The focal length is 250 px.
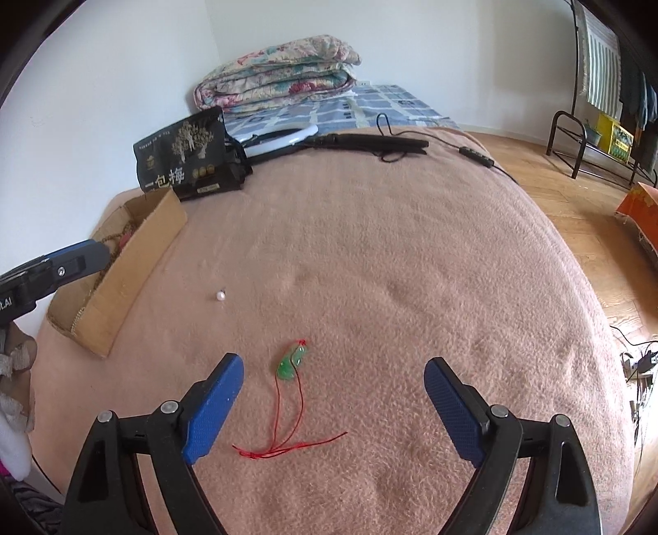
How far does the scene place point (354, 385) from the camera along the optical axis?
0.17 m

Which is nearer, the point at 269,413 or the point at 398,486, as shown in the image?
the point at 398,486

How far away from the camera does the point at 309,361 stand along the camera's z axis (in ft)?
0.61

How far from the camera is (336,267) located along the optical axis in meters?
0.24

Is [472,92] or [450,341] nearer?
[450,341]

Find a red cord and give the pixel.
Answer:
[272, 450]

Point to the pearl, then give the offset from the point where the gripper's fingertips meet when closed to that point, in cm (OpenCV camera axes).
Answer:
(221,295), offset (-10.8, -2.7, 10.2)

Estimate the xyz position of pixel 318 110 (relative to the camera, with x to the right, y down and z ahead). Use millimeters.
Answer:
(-44, -635, 754)

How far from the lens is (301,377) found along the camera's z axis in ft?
0.58

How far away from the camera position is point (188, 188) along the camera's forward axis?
382mm

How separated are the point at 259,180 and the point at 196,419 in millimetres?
403

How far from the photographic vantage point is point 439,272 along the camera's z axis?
0.714ft

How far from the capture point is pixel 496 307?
0.19 m

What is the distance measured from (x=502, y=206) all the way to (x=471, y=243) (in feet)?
0.34

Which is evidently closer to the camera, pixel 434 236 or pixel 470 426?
pixel 470 426

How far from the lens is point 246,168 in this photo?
39.9 cm

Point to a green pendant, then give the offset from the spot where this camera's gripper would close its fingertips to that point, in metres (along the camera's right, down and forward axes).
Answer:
[291, 362], offset (-0.031, 0.021, 0.053)

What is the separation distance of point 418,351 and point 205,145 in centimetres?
42.2

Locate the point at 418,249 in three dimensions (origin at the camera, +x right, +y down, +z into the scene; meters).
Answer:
(0.086, -0.036, 0.238)

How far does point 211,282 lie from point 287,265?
0.09 meters
